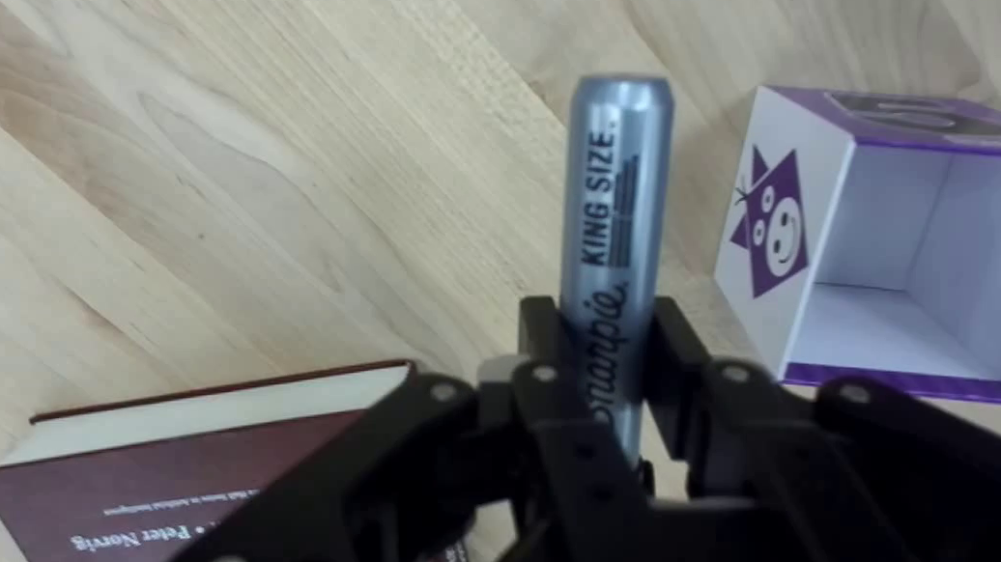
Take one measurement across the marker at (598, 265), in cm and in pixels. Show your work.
Actual span ~ 2.1 cm
Endpoints: (562, 262), (656, 272)
Apparent span = sqrt((656 - 562)**2 + (272 - 262)**2) = 95 px
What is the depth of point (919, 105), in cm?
24.6
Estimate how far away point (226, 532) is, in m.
0.087
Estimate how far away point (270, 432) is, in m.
0.298
